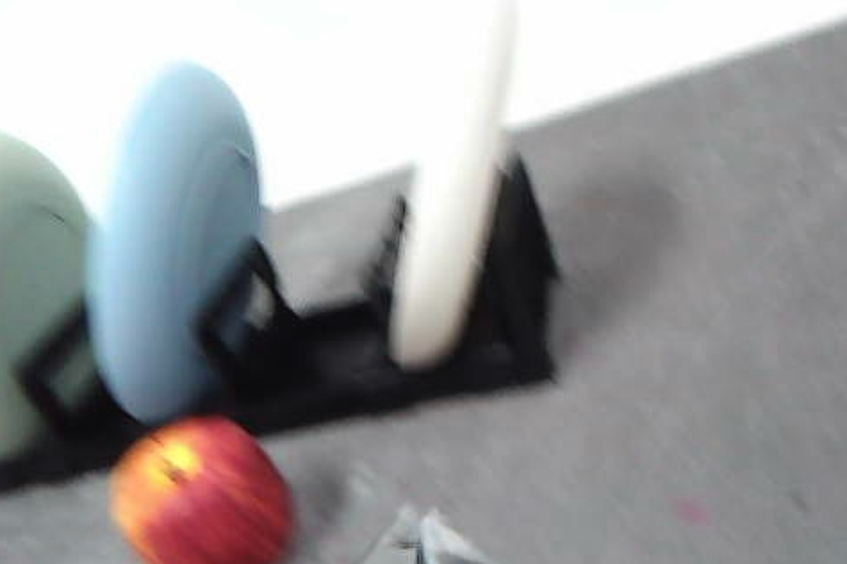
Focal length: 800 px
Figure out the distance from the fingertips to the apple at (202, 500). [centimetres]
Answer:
The apple at (202, 500) is 21.7 centimetres away.
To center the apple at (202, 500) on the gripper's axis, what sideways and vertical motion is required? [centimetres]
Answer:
It's 8.9 centimetres to the left and 9.3 centimetres down.
